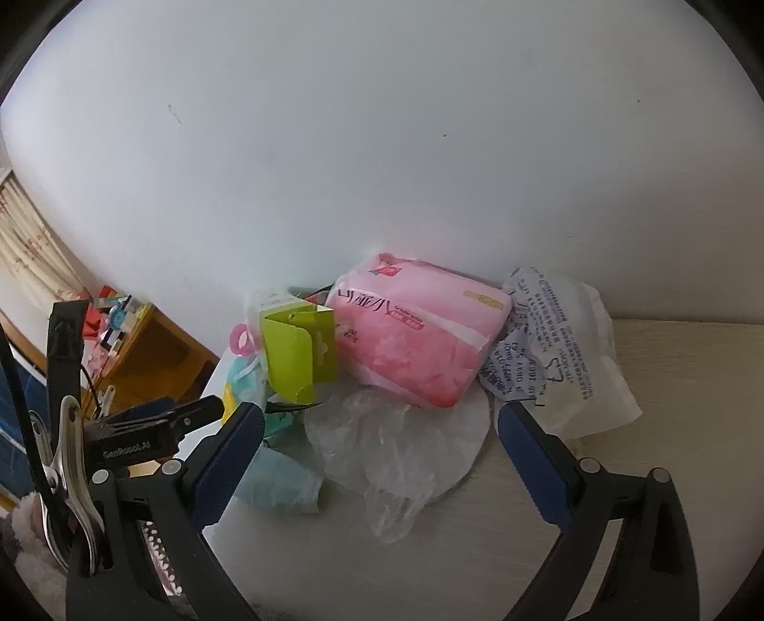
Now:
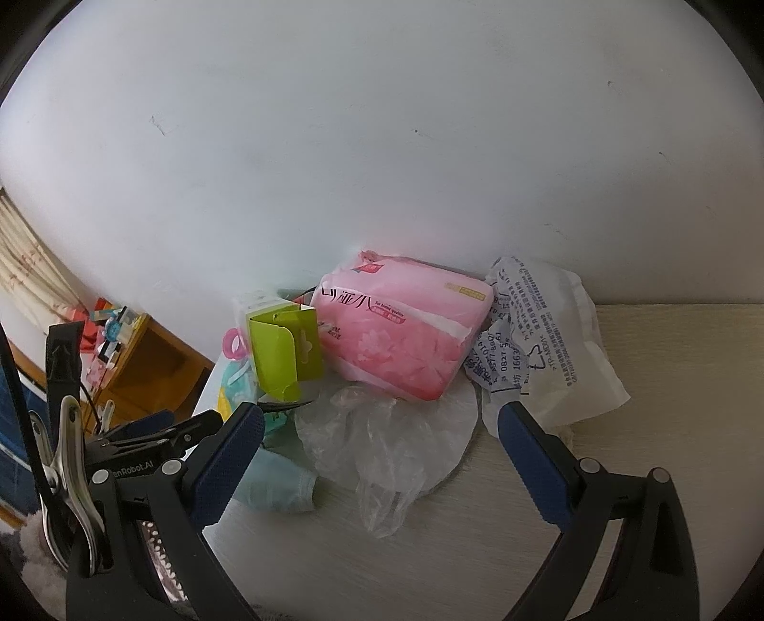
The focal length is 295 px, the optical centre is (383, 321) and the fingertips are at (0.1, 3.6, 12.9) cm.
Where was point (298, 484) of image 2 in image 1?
[303, 485]
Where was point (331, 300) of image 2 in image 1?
[348, 301]
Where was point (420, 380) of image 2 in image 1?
[436, 387]
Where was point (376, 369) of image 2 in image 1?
[392, 375]
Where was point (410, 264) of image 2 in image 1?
[428, 269]
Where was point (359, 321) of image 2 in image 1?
[377, 325]
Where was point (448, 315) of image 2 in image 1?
[466, 323]
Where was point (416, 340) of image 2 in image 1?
[434, 347]
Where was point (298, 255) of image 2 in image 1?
[311, 254]
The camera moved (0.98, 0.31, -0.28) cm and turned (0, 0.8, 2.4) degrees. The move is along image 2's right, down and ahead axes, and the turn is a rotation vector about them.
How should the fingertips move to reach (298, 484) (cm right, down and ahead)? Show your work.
Same point in image 1: (303, 485)
Lens distortion: too large to triangulate
Depth ≈ 25.2 cm
Right of the camera ≈ -8.4 cm
Down from the camera ≈ 16.1 cm
Offset = (right, down, depth) − fingertips = (-8.4, 16.1, 25.2) − (0.1, 3.6, 12.9) = (-8.5, 12.5, 12.3) cm
Would closing now pinch that exact spot? no
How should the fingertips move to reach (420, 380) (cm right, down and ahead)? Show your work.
Same point in image 1: (436, 387)
Lens distortion: too large to triangulate
Depth ≈ 19.8 cm
Right of the camera = (x − centre x) × depth / focal length = (420 − 383) × 19.8 / 295 = 2.5 cm
Down from the camera = (y − centre y) × depth / focal length = (380 − 321) × 19.8 / 295 = 4.0 cm
Offset = (right, down, depth) − fingertips = (2.5, 4.0, 19.8) − (0.1, 3.6, 12.9) = (2.4, 0.4, 6.9) cm
Would closing now pinch that exact spot? no
